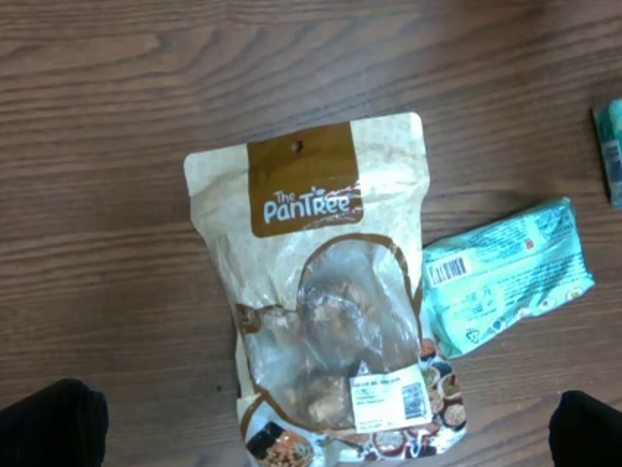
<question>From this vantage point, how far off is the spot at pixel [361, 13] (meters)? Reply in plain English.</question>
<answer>0.322 m, roughly.</answer>
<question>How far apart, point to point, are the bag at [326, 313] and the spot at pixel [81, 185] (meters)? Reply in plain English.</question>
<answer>0.179 m or so.</answer>
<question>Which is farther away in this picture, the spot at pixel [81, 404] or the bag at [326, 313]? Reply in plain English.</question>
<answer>That's the bag at [326, 313].</answer>
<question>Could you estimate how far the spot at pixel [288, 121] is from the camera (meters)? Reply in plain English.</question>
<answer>Approximately 0.322 m.</answer>
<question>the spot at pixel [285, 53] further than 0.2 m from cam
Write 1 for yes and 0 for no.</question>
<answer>1</answer>
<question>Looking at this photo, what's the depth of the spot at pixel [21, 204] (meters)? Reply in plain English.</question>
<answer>The camera is 0.312 m from the spot at pixel [21, 204].</answer>
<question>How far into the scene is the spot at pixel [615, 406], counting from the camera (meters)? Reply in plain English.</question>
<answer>Looks like 0.353 m.</answer>
